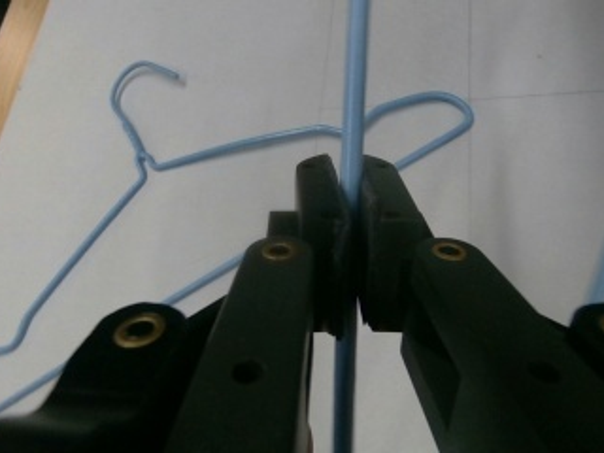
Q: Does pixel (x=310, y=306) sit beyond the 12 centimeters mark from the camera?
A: no
